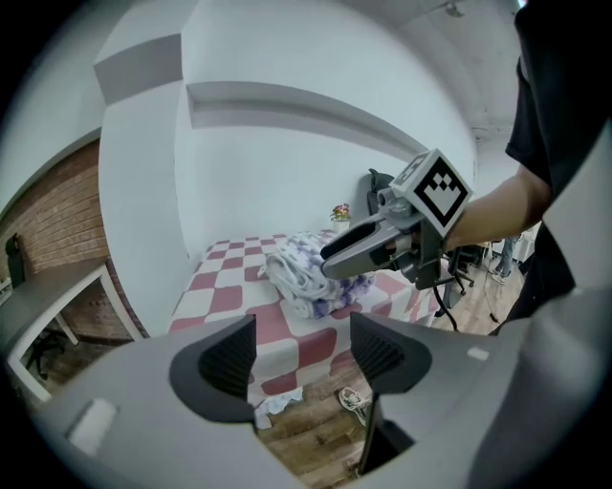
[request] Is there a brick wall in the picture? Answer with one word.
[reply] Yes
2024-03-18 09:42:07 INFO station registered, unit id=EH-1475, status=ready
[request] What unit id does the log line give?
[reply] EH-1475
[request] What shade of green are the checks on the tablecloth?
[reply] The checks on the tablecloth are not green; they are red and white.
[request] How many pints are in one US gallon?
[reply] 8 pints
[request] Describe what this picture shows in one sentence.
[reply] A fisheye view of a white-walled room where a person holds a gray gripper device with a black-and-white marker cube, beside a table with a checkered cloth and a folded pile of fabric on it.
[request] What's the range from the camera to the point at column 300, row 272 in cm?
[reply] 23.8
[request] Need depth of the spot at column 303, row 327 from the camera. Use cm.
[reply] 20.4
